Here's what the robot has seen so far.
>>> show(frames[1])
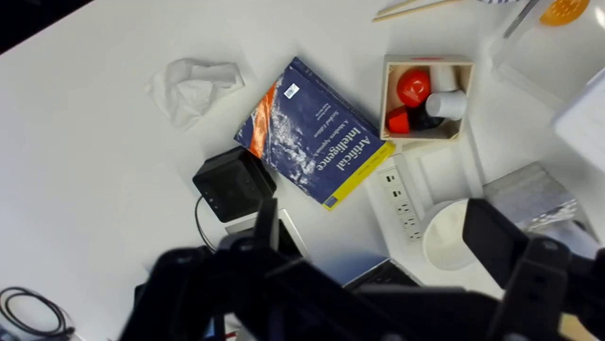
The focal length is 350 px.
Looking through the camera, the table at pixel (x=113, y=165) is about 0.769 m away.
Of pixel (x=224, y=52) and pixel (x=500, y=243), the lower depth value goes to pixel (x=500, y=243).
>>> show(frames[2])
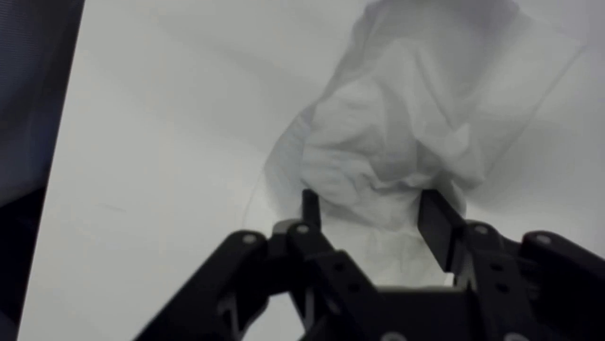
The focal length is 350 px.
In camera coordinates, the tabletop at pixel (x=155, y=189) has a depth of 0.223 m.
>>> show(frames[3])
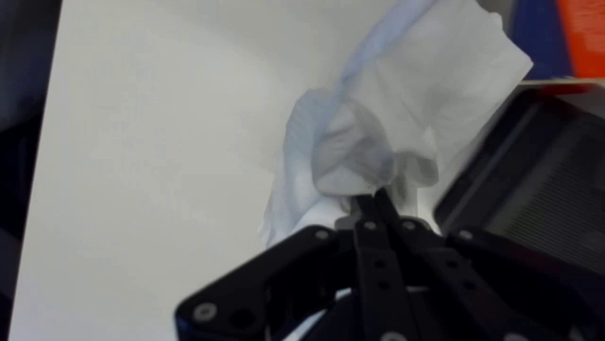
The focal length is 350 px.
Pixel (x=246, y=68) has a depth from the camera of 0.268 m.
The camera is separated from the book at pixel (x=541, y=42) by 0.186 m.
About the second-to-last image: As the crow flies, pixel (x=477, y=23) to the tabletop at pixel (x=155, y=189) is 0.198 m.
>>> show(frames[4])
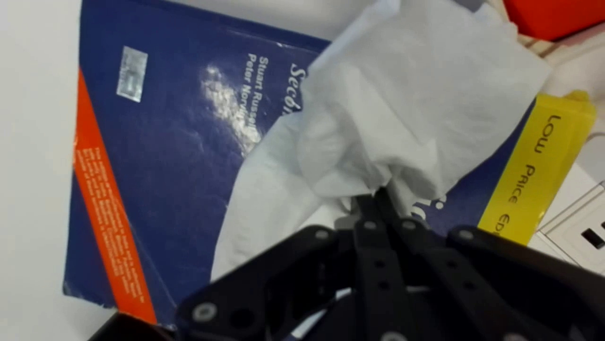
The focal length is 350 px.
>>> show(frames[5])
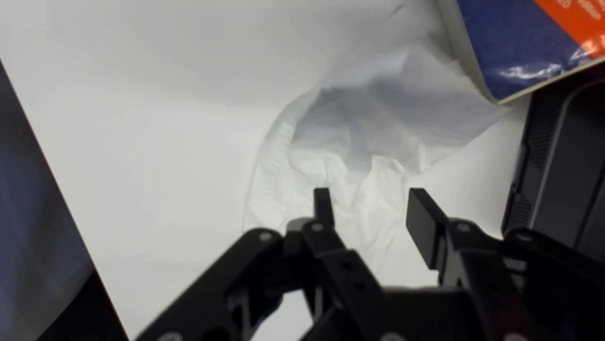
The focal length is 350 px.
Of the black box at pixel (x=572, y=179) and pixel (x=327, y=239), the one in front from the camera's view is pixel (x=327, y=239).
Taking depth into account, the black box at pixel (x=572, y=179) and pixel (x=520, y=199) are 0.030 m apart.
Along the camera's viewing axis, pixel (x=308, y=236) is 0.121 m out.
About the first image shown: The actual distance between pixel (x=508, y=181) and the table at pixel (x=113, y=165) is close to 0.822 m.
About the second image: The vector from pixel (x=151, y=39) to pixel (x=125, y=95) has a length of 0.038 m.
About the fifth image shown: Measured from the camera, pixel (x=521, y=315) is 0.076 m away.
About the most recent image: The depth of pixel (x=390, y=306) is 0.079 m.
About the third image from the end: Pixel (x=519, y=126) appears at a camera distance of 0.228 m.
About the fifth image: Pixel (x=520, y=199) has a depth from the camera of 0.210 m.
